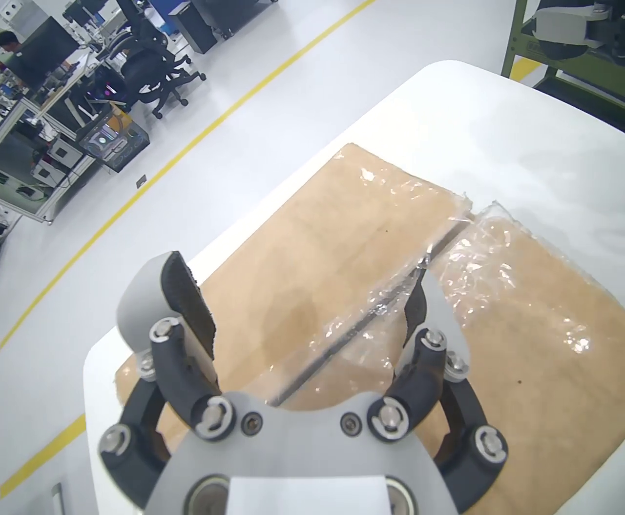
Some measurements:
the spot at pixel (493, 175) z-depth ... 0.304 m
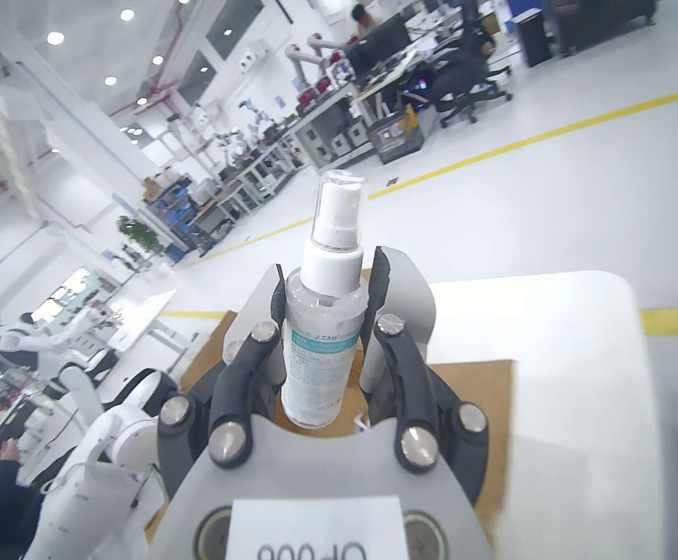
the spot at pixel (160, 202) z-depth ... 5.640 m
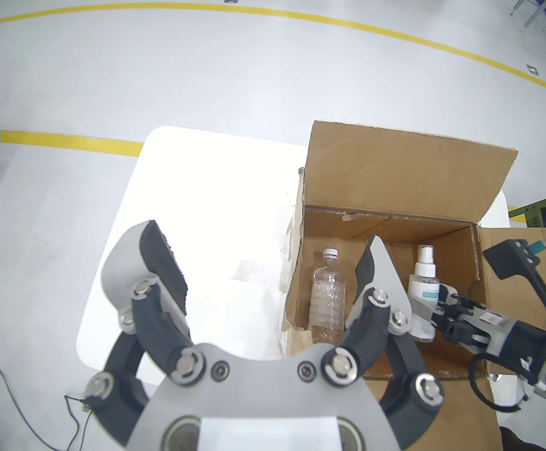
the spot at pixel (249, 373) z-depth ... 0.058 m
